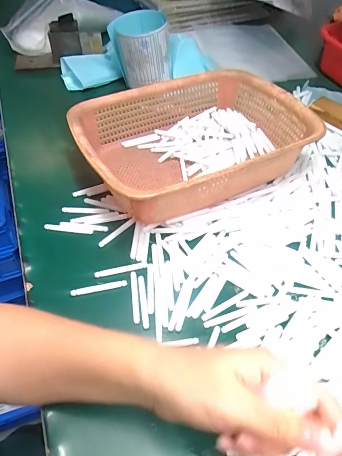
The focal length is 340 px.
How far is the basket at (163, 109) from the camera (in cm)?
46.2
